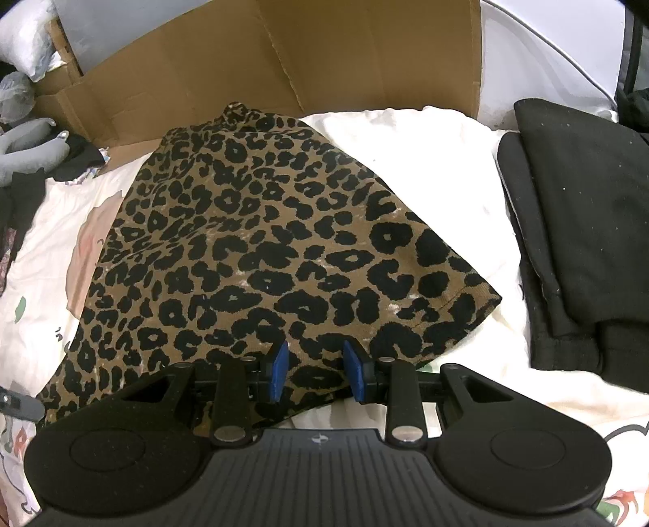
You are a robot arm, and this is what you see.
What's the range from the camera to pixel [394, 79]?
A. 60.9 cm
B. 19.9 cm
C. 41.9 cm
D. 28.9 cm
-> D.
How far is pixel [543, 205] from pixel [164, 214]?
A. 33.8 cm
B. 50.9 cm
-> A.
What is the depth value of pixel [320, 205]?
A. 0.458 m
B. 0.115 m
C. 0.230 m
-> C.
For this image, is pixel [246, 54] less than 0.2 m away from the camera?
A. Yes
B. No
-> B.
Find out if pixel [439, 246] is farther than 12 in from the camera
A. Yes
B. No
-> B.
